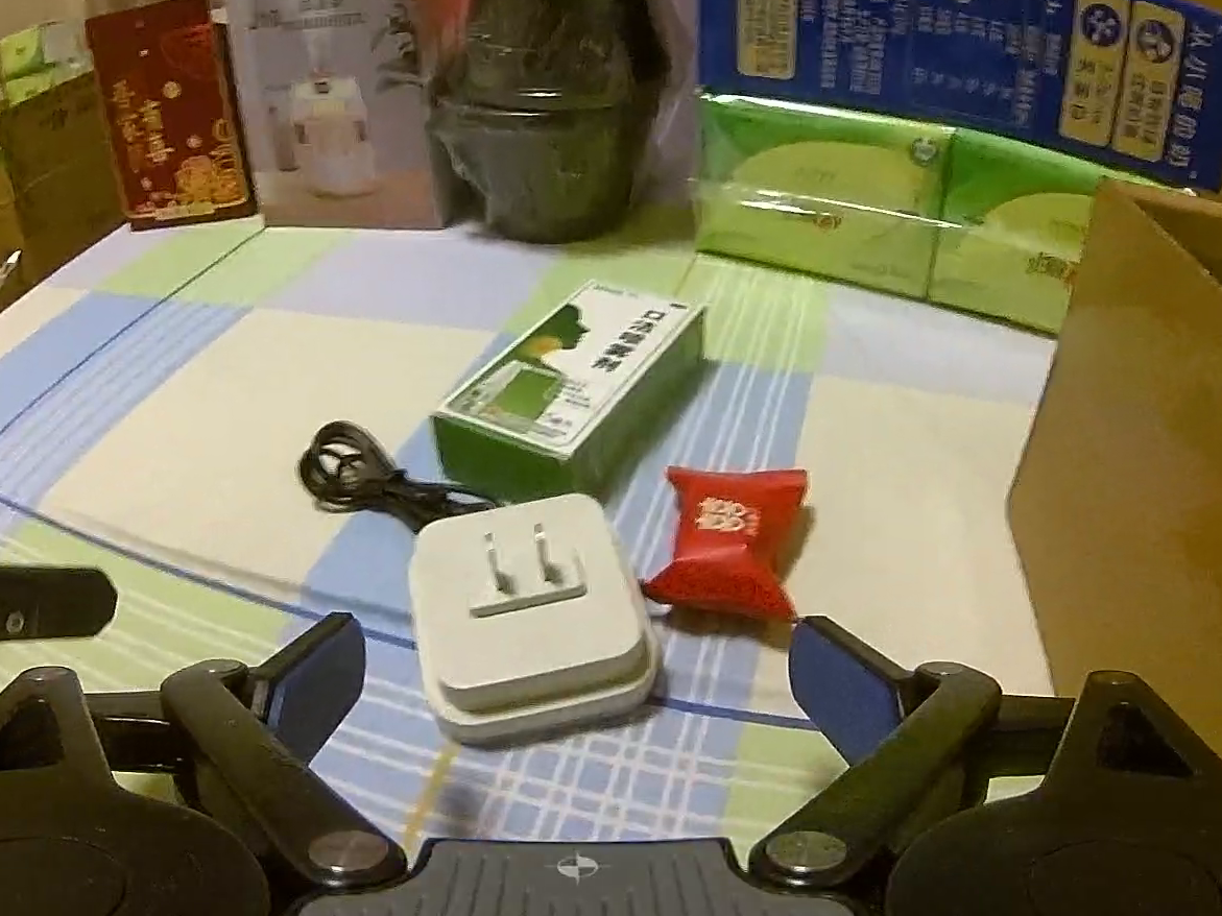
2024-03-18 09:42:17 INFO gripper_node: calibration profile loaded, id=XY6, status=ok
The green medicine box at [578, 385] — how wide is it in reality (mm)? 62 millimetres.
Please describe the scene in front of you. My open gripper is facing a table covered with a checked cloth in pastel colours. A white plug adapter, a coiled black cable, a small red packet and a green and white box lie in the middle. Behind them are more packages and a dark container wrapped in plastic, with brown cardboard on the right.
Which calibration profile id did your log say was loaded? The log says calibration profile XY6 was loaded.
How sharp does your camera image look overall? It looks somewhat soft and grainy, with fine print hard to read.
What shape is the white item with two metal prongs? A square with rounded corners
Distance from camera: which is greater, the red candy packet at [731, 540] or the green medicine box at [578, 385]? The green medicine box.
